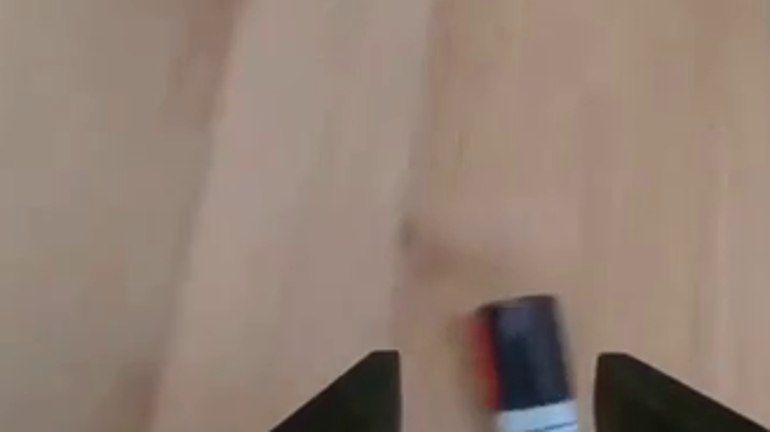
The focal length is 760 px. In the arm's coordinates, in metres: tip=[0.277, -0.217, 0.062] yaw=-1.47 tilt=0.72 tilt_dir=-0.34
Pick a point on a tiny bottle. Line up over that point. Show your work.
Tiny bottle: at (527, 397)
Spot straight below the gripper: (379, 426)
Error right in the picture ~ 0.029 m
Error up in the picture ~ 0.005 m
Picture right, in the arm's axes = (cos(yaw), sin(yaw)) = (cos(-1.47), sin(-1.47)) = (0.101, -0.995)
Picture up, in the arm's axes = (-sin(yaw), cos(yaw)) = (0.995, 0.101)
Move = error right * picture right + error up * picture up = 0.029 * (0.101, -0.995) + 0.005 * (0.995, 0.101) = (0.008, -0.028) m
Goal = tip + move = (0.277, -0.217) + (0.008, -0.028) = (0.285, -0.245) m
Length of the move = sqrt(0.008**2 + (-0.028)**2) = 0.029 m
Lined up to begin with (within 0.02 m)? 0.029 >= 0.02, so no
